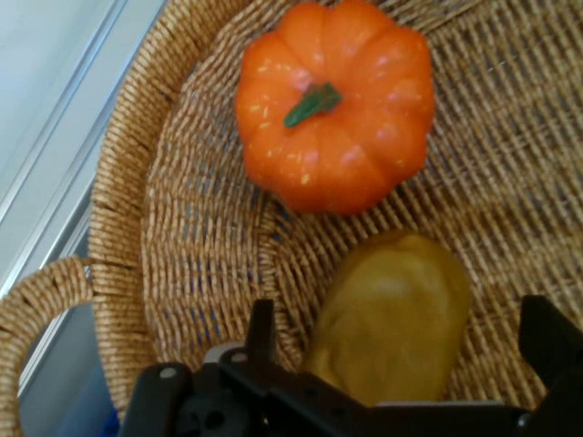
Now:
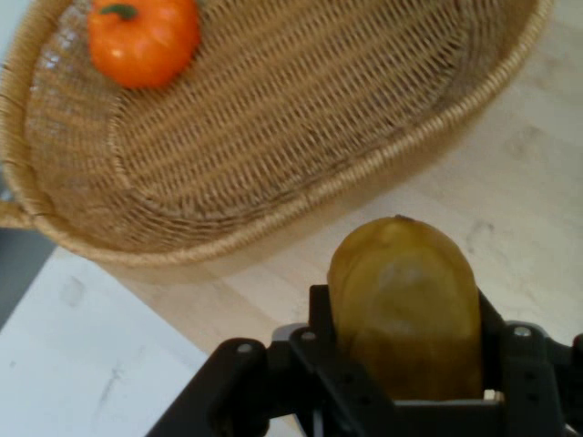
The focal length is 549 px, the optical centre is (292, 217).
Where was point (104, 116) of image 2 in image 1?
[252, 236]
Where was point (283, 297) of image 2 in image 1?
out of view
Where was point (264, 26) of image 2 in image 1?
[547, 90]
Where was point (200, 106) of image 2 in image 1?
[426, 237]
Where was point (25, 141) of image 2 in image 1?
[144, 326]
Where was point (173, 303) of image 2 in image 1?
out of view
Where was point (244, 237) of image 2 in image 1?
out of view
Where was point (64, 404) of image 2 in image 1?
out of view
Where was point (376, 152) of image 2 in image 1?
out of view
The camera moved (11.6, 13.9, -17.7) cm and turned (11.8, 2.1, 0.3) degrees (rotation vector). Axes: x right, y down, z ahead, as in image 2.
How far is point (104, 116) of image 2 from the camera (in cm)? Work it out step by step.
Same point in image 1: (252, 236)
Lens distortion: small
With the camera's turn undone = (252, 236) rotated by (-11.8, -2.1, -0.3) degrees = (231, 352)
Disparity in y = 352 - 116 = 236 px
Pixels from centre = 352 - 217 = 135 px
Depth = (focal length * move down - pixels from centre * move ahead) / disparity = (549 * 13.9 - 135 * (-17.7)) / 236 = (7631.1 - (-2389.5)) / 236 = 10020.6 / 236 = 42.5 cm
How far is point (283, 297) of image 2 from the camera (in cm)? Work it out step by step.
Same point in image 1: out of view, so can't triangulate
Depth: about 35.3 cm
